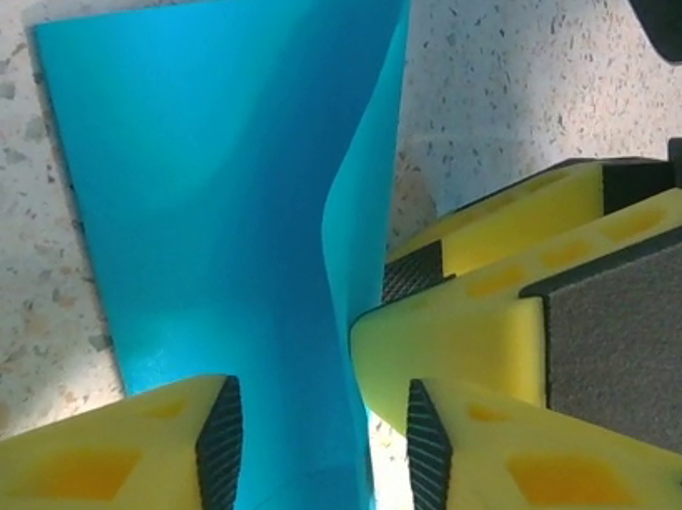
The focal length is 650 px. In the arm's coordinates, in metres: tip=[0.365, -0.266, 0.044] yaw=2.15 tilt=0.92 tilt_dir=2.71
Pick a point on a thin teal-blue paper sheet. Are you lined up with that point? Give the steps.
Thin teal-blue paper sheet: at (228, 127)
Spot straight below the gripper: (195, 358)
Gap right in the image ~ 0.007 m
Gap up in the image ~ 0.041 m
Image right, in the arm's axes = (cos(yaw), sin(yaw)) = (cos(2.15), sin(2.15)) = (-0.547, 0.837)
Image up, in the arm's axes = (-sin(yaw), cos(yaw)) = (-0.837, -0.547)
Move = gap right * image right + gap up * image up = 0.007 * (-0.547, 0.837) + 0.041 * (-0.837, -0.547) = (-0.038, -0.017) m
New position = tip + move = (0.365, -0.266) + (-0.038, -0.017) = (0.327, -0.283) m
Distance to move = sqrt((-0.038)**2 + (-0.017)**2) = 0.042 m
Lined up (within 0.02 m)? 0.042 >= 0.02, so no
